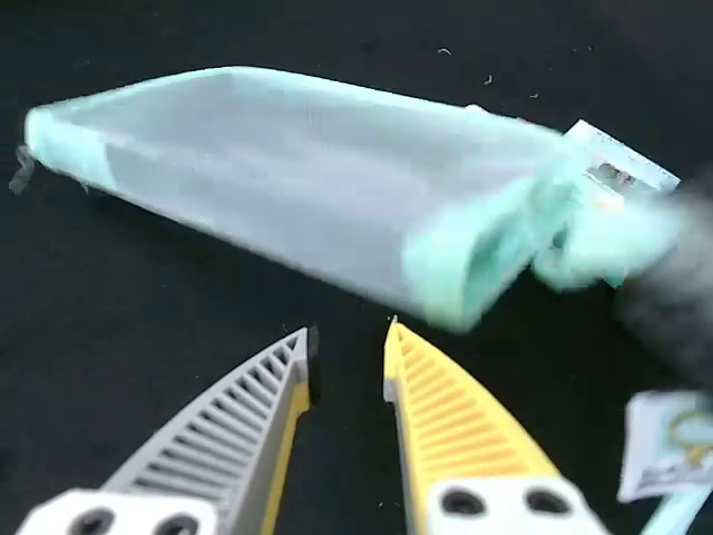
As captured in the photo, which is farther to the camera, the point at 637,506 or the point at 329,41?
the point at 329,41

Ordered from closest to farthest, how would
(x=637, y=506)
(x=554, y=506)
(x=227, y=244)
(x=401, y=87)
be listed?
(x=554, y=506)
(x=637, y=506)
(x=227, y=244)
(x=401, y=87)

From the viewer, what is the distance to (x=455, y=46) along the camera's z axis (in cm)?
32.9

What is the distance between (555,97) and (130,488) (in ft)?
1.016

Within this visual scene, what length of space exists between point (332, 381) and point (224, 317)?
5.5 cm

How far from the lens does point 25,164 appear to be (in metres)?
0.260

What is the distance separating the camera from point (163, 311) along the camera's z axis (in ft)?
0.724

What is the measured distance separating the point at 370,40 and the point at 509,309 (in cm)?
19.9

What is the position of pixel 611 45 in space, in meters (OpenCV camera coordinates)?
(0.176, -0.142, 0.336)

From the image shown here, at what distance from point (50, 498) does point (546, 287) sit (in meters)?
0.218

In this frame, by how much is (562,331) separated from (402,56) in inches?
7.73

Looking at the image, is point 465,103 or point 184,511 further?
point 465,103

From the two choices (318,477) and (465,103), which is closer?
(318,477)

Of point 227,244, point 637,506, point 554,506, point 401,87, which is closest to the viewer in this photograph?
point 554,506

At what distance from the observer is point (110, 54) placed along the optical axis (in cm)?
30.8

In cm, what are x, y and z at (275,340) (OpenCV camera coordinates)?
(-2.9, 3.4, 21.6)

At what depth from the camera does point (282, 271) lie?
234 millimetres

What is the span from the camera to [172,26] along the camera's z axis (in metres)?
0.324

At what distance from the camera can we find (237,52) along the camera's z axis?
1.026ft

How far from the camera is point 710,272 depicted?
0.081 meters

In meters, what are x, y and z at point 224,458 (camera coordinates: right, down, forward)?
(-0.020, 0.033, 0.084)

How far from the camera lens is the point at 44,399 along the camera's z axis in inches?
7.83

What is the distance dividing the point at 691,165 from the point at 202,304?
0.271 metres
